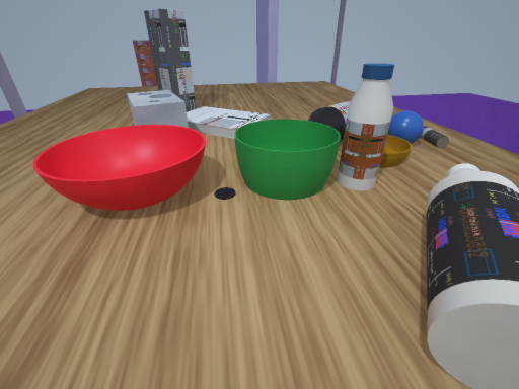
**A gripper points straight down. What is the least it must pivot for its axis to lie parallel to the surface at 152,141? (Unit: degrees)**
26 degrees

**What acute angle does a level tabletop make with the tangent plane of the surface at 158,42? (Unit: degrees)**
89 degrees

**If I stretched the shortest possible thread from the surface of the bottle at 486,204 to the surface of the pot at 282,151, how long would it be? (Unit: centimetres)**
9.9 centimeters

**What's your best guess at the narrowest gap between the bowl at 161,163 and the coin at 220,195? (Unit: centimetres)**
3.1 centimeters

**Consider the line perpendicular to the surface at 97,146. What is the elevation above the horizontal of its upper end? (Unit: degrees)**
22 degrees

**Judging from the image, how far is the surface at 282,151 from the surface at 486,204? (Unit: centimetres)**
16.4 centimeters

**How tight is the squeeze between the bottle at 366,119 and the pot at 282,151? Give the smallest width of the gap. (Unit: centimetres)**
0.6 centimeters

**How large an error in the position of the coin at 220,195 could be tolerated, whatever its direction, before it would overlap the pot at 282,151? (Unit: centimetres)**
1.6 centimeters

